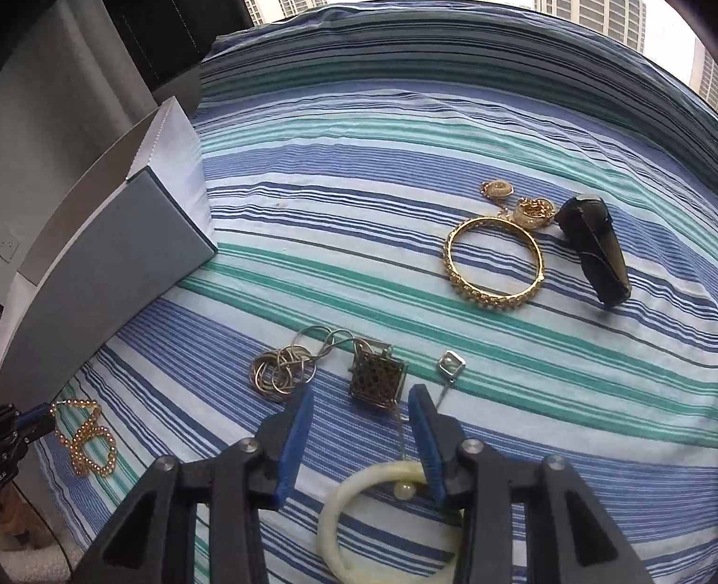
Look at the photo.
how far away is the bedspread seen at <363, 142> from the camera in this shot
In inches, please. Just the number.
10.2
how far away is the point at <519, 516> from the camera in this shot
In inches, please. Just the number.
3.7
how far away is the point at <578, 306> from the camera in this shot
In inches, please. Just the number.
5.5
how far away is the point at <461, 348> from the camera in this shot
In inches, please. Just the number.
5.7
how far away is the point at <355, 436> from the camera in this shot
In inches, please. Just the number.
5.2
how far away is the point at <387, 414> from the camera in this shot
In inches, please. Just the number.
5.4
